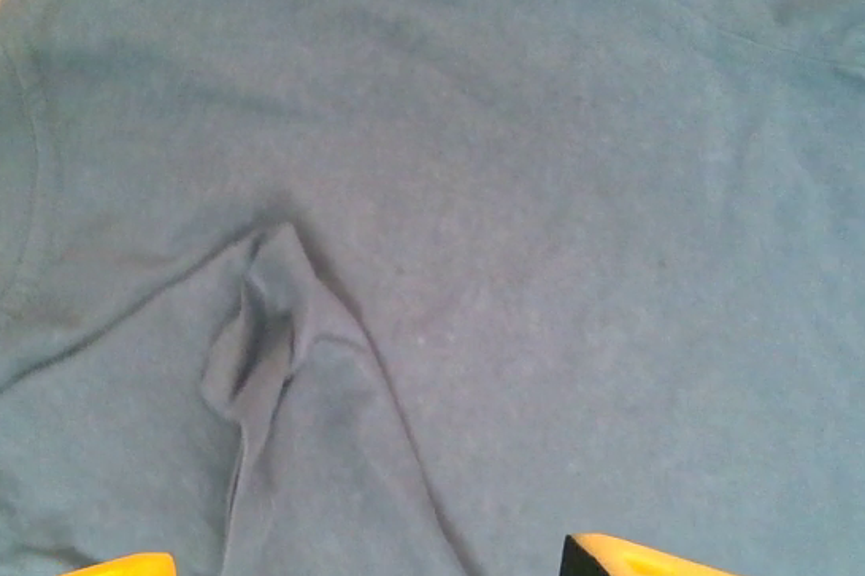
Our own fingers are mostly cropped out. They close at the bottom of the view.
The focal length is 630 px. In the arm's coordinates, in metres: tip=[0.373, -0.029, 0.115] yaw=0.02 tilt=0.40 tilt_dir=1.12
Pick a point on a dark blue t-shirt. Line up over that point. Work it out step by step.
Dark blue t-shirt: at (542, 241)
Going straight down, the gripper lands at: (306, 416)
Offset right in the image ≈ 0.079 m
Offset up in the image ≈ 0.054 m
Image right, in the arm's axes = (cos(yaw), sin(yaw)) = (cos(0.02), sin(0.02)) = (1.000, 0.020)
Image up, in the arm's axes = (-sin(yaw), cos(yaw)) = (-0.020, 1.000)
Move = offset right × image right + offset up × image up = 0.079 × (1.000, 0.020) + 0.054 × (-0.020, 1.000) = (0.078, 0.056) m
New position = tip + move = (0.373, -0.029) + (0.078, 0.056) = (0.451, 0.027) m
Distance to move = √(0.078² + 0.056²) = 0.096 m
Lined up before the move (within 0.02 m)? 0.096 ≥ 0.02, so no
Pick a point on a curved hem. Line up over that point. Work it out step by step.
Curved hem: at (10, 226)
Going straight down, the gripper lands at: (306, 416)
Offset right in the image ≈ -0.084 m
Offset up in the image ≈ 0.060 m
Image right, in the arm's axes = (cos(yaw), sin(yaw)) = (cos(0.02), sin(0.02)) = (1.000, 0.020)
Image up, in the arm's axes = (-sin(yaw), cos(yaw)) = (-0.020, 1.000)
Move = offset right × image right + offset up × image up = -0.084 × (1.000, 0.020) + 0.060 × (-0.020, 1.000) = (-0.085, 0.058) m
New position = tip + move = (0.373, -0.029) + (-0.085, 0.058) = (0.288, 0.029) m
Distance to move = √((-0.085)² + 0.058²) = 0.103 m
Lined up before the move (within 0.02 m)? 0.103 ≥ 0.02, so no
